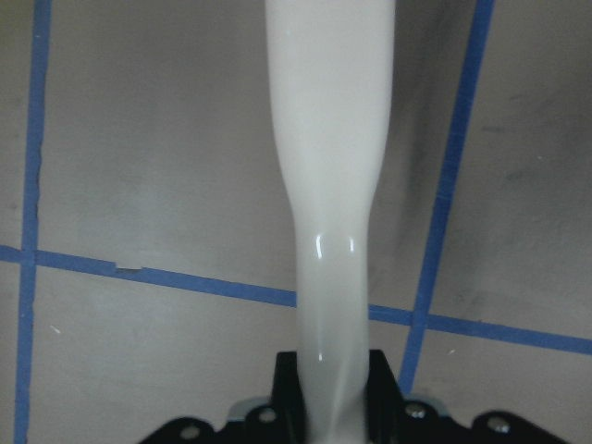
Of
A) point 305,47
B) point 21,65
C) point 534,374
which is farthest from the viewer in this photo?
point 534,374

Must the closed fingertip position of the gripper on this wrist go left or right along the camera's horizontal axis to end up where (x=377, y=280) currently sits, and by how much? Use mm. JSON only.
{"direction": "right", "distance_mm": 35}

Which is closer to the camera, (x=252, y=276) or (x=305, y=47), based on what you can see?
(x=305, y=47)

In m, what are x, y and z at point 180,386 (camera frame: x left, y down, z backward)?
(0.077, 0.106, -0.271)

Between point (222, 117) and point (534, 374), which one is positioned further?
point (534, 374)

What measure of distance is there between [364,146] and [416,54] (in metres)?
0.132

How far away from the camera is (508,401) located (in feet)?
0.885

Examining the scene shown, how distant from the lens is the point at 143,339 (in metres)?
0.266

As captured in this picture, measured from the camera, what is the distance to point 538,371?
0.266m

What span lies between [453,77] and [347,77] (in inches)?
5.34

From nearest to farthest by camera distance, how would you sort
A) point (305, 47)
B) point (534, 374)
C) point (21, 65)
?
point (305, 47) → point (21, 65) → point (534, 374)

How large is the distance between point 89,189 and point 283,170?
6.48 inches

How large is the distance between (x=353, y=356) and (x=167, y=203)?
0.160m

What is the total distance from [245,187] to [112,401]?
16.5cm

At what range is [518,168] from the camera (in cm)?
24.4

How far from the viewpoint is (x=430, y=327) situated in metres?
0.262

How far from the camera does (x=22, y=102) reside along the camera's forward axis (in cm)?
24.1

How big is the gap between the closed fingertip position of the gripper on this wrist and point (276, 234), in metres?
0.110

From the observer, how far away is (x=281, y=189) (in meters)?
0.248

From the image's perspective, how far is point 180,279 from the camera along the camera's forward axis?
259 millimetres

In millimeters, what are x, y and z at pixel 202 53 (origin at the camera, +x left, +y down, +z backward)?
(55, -91, -235)

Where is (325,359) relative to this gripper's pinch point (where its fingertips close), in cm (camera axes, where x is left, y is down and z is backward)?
(0.4, -1.7, 2.8)

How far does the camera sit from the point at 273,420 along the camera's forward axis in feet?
0.359

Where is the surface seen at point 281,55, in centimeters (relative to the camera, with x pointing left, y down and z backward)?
(0.6, -4.9, -12.6)

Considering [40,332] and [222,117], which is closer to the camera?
[222,117]

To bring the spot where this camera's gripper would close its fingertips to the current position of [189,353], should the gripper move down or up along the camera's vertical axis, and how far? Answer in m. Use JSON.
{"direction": "down", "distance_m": 0.024}

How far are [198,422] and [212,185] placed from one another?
161 mm
